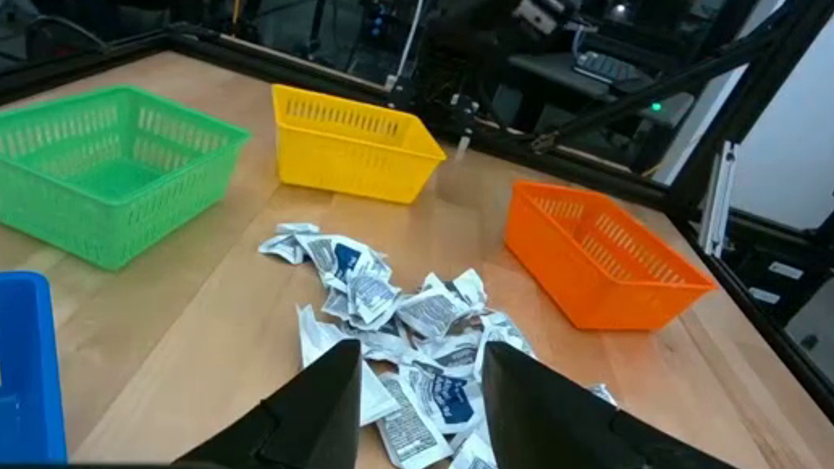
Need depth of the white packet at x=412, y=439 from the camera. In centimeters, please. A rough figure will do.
Roughly 25 centimetres
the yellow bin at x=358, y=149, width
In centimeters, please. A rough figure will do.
Roughly 13 centimetres
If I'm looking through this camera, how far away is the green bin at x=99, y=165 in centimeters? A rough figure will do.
Roughly 40 centimetres
